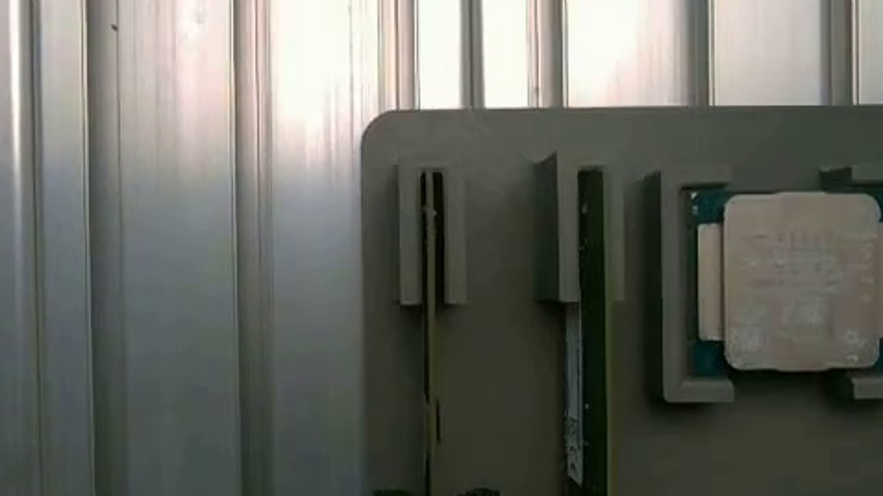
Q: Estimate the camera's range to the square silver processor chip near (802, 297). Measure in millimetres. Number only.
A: 174
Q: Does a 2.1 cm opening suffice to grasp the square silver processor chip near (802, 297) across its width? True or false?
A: False.
